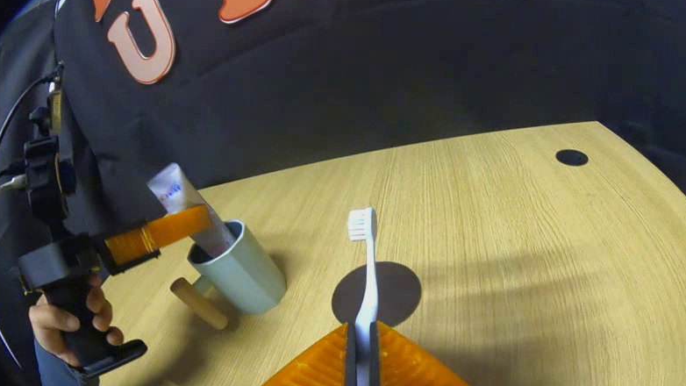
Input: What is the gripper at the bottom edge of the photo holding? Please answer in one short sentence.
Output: The gripper is holding a white toothbrush.
Input: what is distance of the spot at (206, 224) to the camera
No need to be exact.
Output: 0.26m.
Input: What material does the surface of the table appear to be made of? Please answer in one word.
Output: Wood
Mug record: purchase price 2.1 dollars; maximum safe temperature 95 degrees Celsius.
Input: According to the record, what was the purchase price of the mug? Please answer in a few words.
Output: 2.1 dollars
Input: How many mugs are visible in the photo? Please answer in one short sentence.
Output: There is one mug.
Input: Identify whichever of the spot at (333, 37) and the spot at (186, 87) lies farther from the camera.
Output: The spot at (186, 87).
Input: farther from camera: the desktop near (539, 249) than the spot at (406, 225)? Return a boolean.
Output: False
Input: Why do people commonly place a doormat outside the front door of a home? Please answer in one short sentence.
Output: A doormat allows people to wipe dirt from their shoes before entering.
Input: Order the spot at (465, 235) and the spot at (312, 41) by distance to the camera: which is closest?
Output: The spot at (465, 235).
